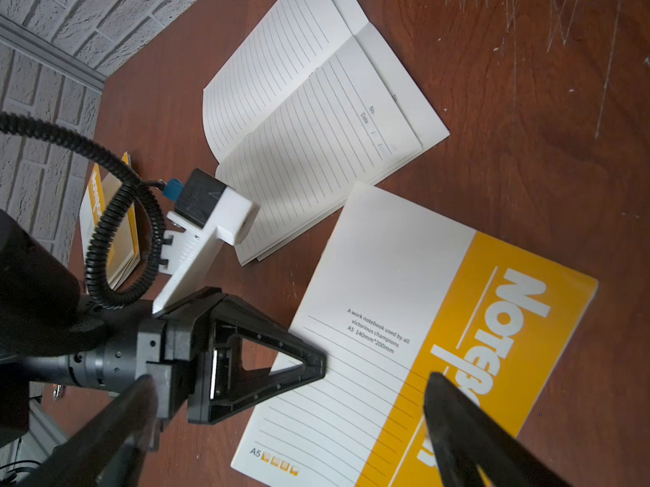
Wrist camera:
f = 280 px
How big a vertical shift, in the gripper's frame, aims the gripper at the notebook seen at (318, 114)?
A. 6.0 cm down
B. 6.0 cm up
B. 6.0 cm up
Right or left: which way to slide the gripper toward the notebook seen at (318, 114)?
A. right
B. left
A. right
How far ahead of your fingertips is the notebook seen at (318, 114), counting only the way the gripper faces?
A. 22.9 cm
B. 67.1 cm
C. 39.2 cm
A. 22.9 cm
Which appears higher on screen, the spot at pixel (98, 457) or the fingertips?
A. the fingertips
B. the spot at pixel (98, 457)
A. the fingertips
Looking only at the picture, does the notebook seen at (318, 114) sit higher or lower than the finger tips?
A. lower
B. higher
B. higher
